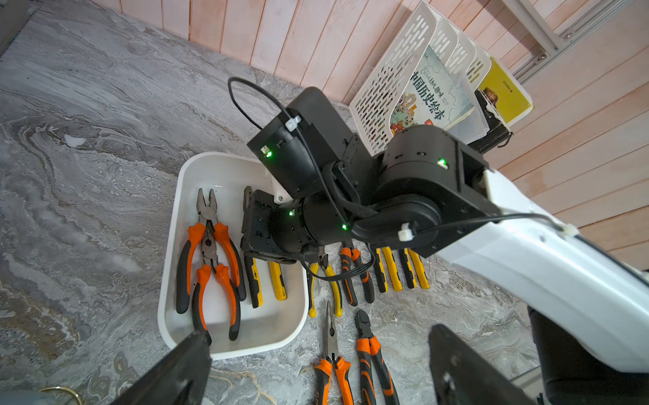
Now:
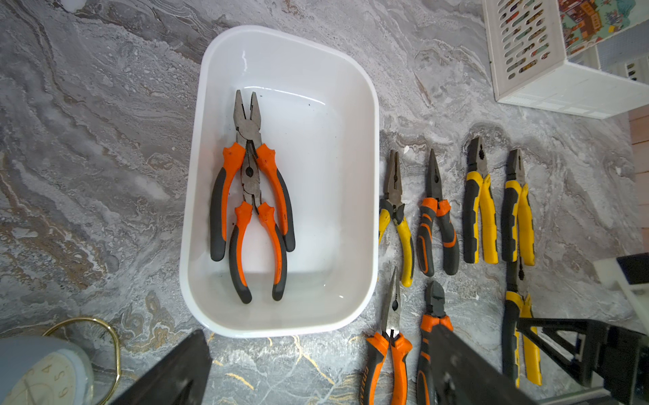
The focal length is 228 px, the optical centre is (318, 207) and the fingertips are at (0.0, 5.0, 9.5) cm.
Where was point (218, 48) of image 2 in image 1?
[189, 165]
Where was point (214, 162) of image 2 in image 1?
[181, 238]
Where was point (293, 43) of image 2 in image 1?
[239, 159]
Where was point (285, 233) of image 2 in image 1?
[237, 285]
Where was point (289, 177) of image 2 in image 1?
[239, 243]
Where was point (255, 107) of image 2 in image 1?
[212, 198]
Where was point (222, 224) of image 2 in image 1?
[187, 282]
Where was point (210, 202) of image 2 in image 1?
[177, 267]
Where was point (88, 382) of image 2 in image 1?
out of view
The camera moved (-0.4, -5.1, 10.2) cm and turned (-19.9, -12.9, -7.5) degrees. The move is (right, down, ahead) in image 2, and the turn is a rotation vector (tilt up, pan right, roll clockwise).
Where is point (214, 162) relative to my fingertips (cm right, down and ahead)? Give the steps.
Match in image 1: (181, 238)
Lens distortion: small
With the camera's turn undone = (181, 238) rotated by (19.9, 12.9, 7.5) degrees = (244, 145)
Parallax in x = 244 − 214 = 30 px
Pixels from centre = 244 − 318 = -74 px
Depth = (focal length × move right − pixels from centre × move ahead) / parallax = (228 × (-0.4) − (-74) × 10.2) / 30 = (-91.2 − (-754.8)) / 30 = 663.6 / 30 = 22.1 cm
Right of the camera ≈ -10.1 cm
Down from the camera ≈ -4.1 cm
Offset = (right, down, depth) − fingertips = (-10.1, -4.1, 22.1) − (0.0, 5.0, 9.5) = (-10.1, -9.1, 12.6) cm
Between the fingers? no
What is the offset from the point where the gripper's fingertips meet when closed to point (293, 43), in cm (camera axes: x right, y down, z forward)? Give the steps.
Match in image 1: (239, 159)
Lens distortion: small, but non-square pixels can throw off triangulation
Estimated depth ≈ 21.5 cm
Right of the camera ≈ -2.4 cm
Down from the camera ≈ -14.5 cm
Offset = (right, down, depth) − fingertips = (-2.4, -14.5, 21.5) − (0.0, 5.0, 9.5) = (-2.4, -19.5, 12.0) cm
Between the fingers? no
